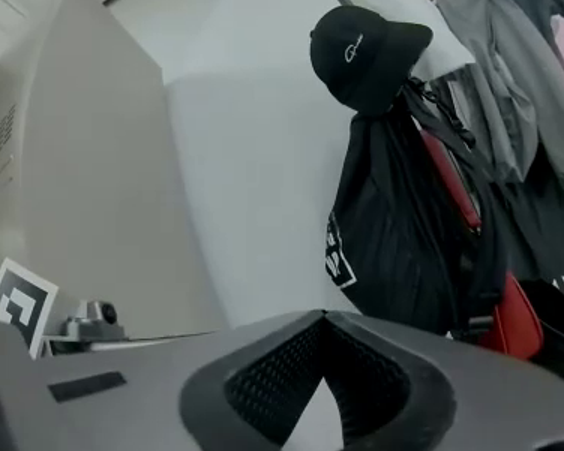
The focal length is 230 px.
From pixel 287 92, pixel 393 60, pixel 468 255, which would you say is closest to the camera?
pixel 468 255

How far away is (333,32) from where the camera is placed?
11.06 inches

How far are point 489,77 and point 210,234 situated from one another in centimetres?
75.8

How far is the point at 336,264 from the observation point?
375mm

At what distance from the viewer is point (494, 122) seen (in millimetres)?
286

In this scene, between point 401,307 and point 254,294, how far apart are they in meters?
0.407

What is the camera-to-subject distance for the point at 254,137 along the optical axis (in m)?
0.623

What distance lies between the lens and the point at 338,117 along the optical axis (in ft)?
1.901

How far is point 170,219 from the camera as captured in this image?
523 millimetres

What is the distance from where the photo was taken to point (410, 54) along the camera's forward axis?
0.735 feet

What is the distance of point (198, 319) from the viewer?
489 mm

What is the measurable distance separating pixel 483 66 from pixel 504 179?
235mm

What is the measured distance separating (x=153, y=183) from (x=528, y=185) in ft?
2.884

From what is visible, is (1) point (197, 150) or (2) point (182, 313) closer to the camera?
(2) point (182, 313)

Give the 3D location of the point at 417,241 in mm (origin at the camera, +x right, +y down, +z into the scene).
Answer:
(182, 25, 271)

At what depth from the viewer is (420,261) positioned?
10.52 inches

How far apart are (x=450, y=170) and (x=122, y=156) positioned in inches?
23.01

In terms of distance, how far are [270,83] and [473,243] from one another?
668 millimetres

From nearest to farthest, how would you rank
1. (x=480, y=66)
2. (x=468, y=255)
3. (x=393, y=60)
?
(x=468, y=255) < (x=393, y=60) < (x=480, y=66)

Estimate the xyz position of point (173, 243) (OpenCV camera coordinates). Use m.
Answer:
(-0.246, 0.042, 0.508)

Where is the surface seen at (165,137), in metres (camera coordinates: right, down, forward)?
(-0.341, -0.244, 0.607)

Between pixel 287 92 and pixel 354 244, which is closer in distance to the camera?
pixel 354 244
